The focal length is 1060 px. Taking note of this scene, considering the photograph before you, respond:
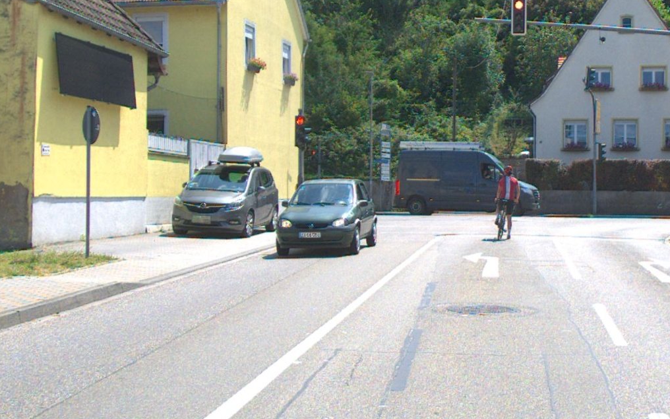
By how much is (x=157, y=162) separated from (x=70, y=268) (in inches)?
376

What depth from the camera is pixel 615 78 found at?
54.1 meters

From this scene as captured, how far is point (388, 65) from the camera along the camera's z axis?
7837 cm

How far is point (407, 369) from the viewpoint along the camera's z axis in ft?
28.4

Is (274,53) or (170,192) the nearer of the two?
(170,192)

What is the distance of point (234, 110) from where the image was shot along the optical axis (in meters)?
31.6

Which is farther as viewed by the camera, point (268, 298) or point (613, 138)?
point (613, 138)

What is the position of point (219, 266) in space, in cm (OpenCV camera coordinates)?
(-198, 94, 1871)

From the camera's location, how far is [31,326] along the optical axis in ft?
37.2

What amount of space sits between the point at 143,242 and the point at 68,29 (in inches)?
180

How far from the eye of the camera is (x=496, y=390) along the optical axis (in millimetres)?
7844

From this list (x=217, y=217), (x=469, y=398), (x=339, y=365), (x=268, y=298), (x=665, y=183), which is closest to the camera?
(x=469, y=398)

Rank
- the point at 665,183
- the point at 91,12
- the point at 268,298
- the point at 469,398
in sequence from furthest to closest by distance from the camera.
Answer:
the point at 665,183, the point at 91,12, the point at 268,298, the point at 469,398

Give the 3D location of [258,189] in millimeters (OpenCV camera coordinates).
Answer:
(-1829, -475, 26091)

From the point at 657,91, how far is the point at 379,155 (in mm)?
14665

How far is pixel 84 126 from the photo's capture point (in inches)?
876

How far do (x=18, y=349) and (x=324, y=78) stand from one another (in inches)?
1965

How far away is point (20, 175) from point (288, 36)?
702 inches

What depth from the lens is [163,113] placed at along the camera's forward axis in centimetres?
3161

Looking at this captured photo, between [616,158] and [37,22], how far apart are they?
34.0 metres

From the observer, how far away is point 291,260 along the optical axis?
19.7 m

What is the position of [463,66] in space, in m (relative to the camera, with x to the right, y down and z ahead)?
(9.01, -9.56, 74.21)

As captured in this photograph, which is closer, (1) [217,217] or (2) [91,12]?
(2) [91,12]
